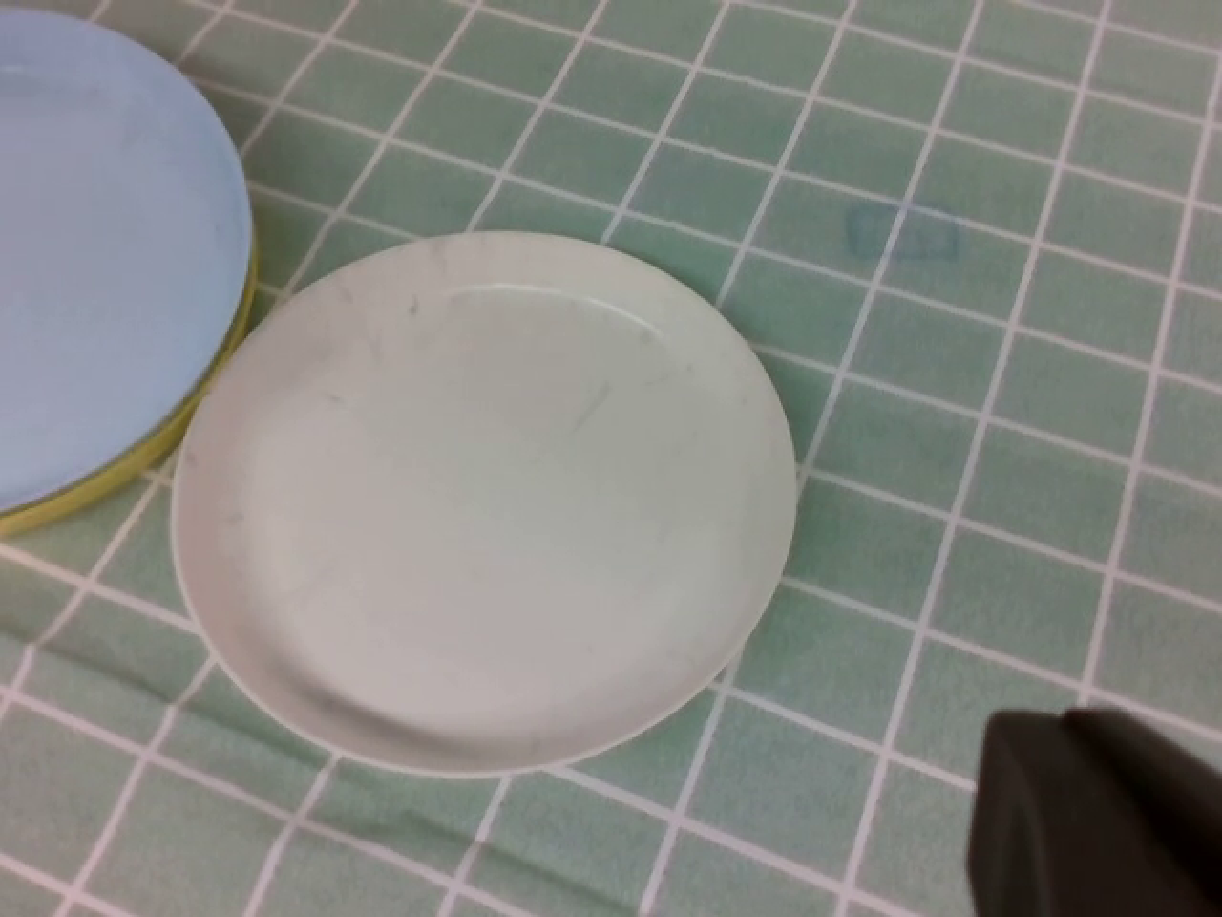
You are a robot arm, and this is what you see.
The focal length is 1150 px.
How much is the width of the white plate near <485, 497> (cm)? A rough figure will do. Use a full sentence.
The white plate near <485, 497> measures 19 cm across.
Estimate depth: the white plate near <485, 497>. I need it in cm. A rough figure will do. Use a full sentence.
From where the picture was taken, the white plate near <485, 497> is about 37 cm away.
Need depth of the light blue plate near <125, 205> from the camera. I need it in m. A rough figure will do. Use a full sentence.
The range from the camera to the light blue plate near <125, 205> is 0.43 m.
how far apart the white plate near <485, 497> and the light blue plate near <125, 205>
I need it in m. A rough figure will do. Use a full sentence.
The distance separating the white plate near <485, 497> and the light blue plate near <125, 205> is roughly 0.18 m.
